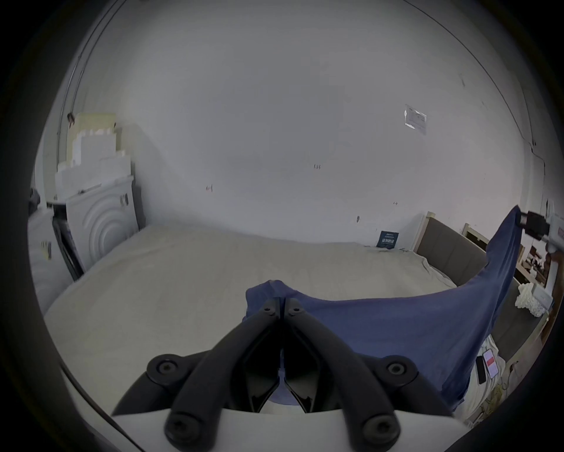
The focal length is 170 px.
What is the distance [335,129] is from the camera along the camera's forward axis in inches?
32.69

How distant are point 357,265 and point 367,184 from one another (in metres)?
0.513

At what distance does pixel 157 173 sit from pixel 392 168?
1623 mm

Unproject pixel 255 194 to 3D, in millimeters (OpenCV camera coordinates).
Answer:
(-162, -196, 990)

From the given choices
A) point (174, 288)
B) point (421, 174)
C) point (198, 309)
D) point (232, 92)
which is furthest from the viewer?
point (421, 174)

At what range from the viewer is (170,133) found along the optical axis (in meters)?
0.823

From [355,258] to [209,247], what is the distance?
82.7 centimetres

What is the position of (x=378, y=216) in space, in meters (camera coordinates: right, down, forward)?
(0.672, -0.070, 1.039)

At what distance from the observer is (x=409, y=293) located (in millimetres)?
616

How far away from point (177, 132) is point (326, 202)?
1068 millimetres

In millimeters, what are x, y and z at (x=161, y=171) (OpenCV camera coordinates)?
(-844, -385, 922)

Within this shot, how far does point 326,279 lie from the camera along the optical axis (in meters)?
0.719

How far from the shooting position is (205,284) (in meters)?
0.588

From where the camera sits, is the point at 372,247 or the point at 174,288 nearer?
the point at 174,288

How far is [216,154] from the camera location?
0.894m

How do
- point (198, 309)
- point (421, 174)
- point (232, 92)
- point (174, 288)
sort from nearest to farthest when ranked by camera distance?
1. point (198, 309)
2. point (174, 288)
3. point (232, 92)
4. point (421, 174)

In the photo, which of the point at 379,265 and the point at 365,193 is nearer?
the point at 379,265

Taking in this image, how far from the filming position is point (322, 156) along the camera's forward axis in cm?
89.7

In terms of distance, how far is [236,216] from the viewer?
104.5 centimetres

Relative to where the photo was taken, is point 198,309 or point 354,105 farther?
point 354,105

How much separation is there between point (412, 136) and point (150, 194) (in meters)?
1.937

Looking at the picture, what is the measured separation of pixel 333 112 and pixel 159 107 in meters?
1.145

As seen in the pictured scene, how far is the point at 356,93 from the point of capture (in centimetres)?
72.7
